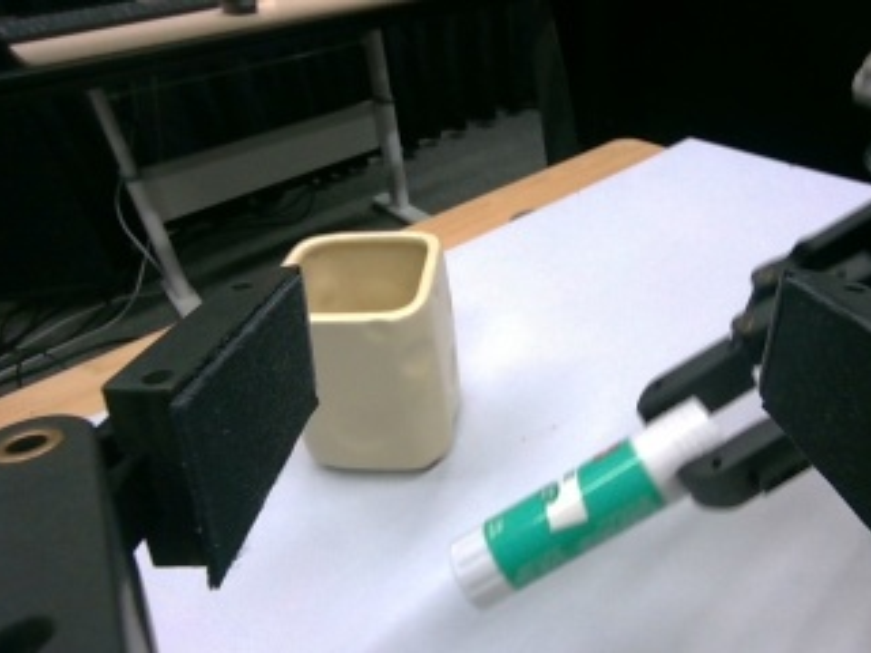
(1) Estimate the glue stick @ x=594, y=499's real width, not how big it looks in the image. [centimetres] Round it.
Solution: 2 cm.
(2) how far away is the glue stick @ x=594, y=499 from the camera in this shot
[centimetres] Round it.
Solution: 18 cm.
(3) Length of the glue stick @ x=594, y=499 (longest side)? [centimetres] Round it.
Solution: 9 cm.
